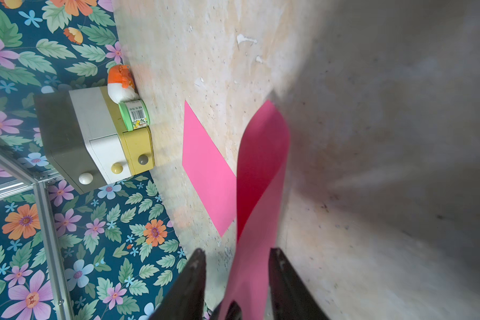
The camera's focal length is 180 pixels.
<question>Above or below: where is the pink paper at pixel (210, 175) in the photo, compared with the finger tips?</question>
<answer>In the photo, the pink paper at pixel (210, 175) is above the finger tips.</answer>
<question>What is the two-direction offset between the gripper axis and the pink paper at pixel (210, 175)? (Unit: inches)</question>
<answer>Move 1.2 inches to the left and 1.6 inches down.</answer>
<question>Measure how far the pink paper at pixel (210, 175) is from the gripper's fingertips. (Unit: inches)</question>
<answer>I'd put it at 5.9 inches.</answer>
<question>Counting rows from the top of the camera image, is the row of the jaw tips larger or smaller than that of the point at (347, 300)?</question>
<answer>The row number is smaller for the jaw tips.</answer>
